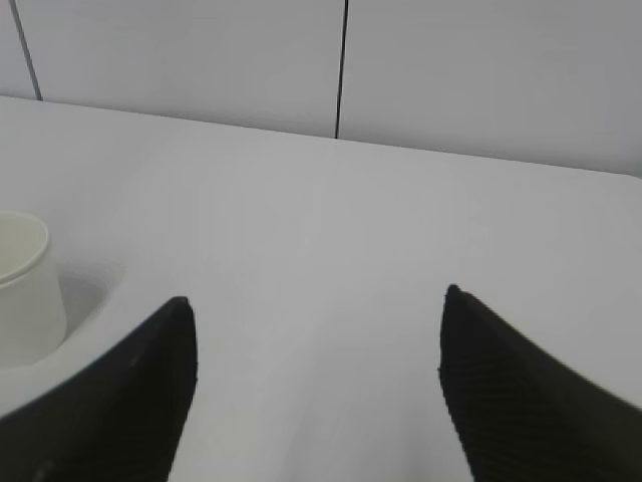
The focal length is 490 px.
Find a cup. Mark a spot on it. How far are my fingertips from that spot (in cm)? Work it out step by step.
Where the fingertips would meet: at (318, 326), depth ~ 12.1 cm
Cup: at (32, 308), depth ~ 32.4 cm
Forward = object depth - fingertip depth = 32.4 - 12.1 = 20.3 cm
Right of the fingertips ~ -18.9 cm
Down from the fingertips ~ 3.1 cm
Total distance = sqrt(forward**2 + right**2 + down**2) = sqrt(20.3**2 + (-18.9)**2 + 3.1**2) = 27.9 cm
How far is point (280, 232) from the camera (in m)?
0.487
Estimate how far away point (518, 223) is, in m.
0.499
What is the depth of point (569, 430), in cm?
6.8
